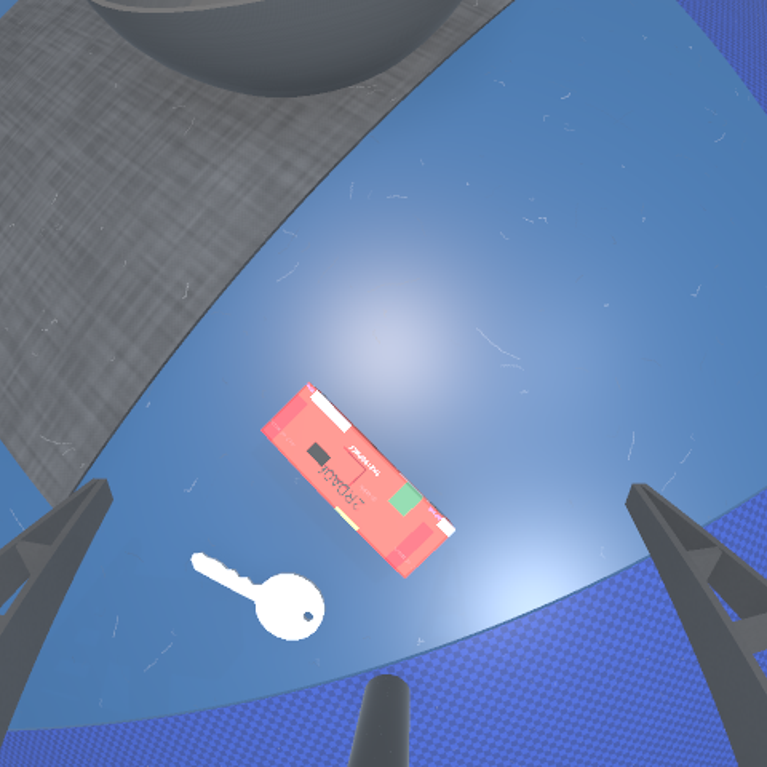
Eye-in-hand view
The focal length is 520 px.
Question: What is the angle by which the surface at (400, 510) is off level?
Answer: 0 deg

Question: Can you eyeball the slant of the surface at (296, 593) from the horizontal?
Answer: 0 deg

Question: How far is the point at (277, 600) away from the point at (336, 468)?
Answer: 2.6 inches

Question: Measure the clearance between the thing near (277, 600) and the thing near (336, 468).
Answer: 1.2 inches

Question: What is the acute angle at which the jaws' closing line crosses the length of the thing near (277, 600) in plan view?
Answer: 32 deg

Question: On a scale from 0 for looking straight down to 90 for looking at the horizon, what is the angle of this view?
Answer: 9 deg

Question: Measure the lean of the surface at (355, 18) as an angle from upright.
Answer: 8 deg

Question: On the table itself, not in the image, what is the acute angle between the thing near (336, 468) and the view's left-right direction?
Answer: 45 deg

